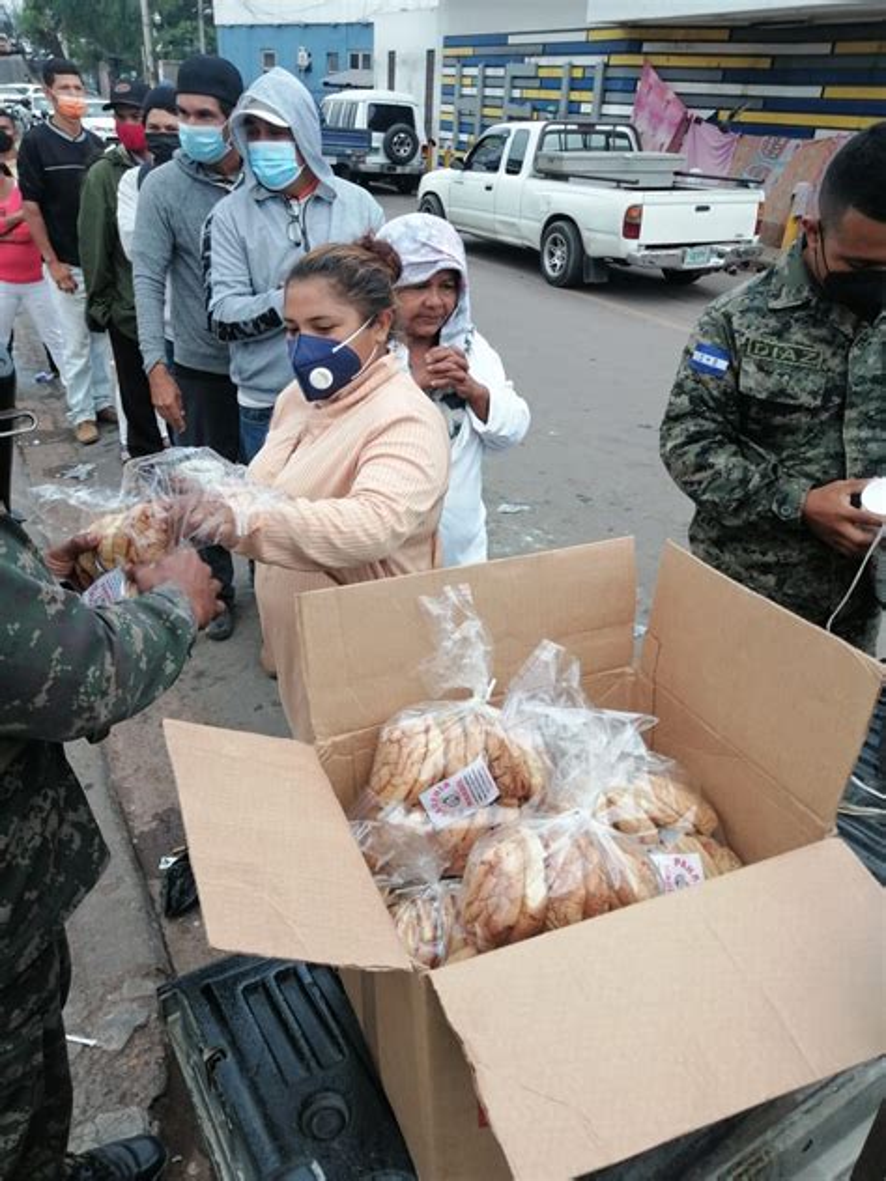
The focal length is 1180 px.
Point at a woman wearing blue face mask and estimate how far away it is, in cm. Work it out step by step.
Position in the image: (341, 451)
Endpoints: (307, 739), (367, 238)
Apparent size = sqrt((367 - 307)^2 + (739 - 238)^2) = 505 px
True size ≈ 103.5 cm
Distance from the camera = focal length * true size / apparent size = 1180 * 103.5 / 505 = 241.8 cm
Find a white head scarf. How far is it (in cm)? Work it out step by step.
Position in the image: (428, 260)
Endpoints: (406, 213), (470, 346)
Apparent size = sqrt((470 - 406)^2 + (346 - 213)^2) = 148 px
True size ≈ 34.6 cm
Distance from the camera = focal length * true size / apparent size = 1180 * 34.6 / 148 = 275.9 cm
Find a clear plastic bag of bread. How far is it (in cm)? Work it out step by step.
Position in the image: (154, 509)
Endpoints: (45, 531), (277, 492)
Apparent size = sqrt((277 - 45)^2 + (531 - 492)^2) = 235 px
True size ≈ 45.0 cm
Distance from the camera = focal length * true size / apparent size = 1180 * 45.0 / 235 = 226.0 cm
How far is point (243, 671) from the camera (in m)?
4.00
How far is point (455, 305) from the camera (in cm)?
288.3
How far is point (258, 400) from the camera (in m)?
3.56
